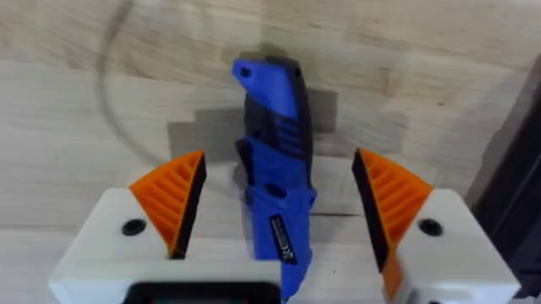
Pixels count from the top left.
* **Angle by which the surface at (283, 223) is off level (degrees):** 6
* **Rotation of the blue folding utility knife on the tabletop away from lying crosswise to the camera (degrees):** 84
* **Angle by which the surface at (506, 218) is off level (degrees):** 86
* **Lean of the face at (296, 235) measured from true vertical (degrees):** 68
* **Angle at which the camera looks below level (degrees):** 64
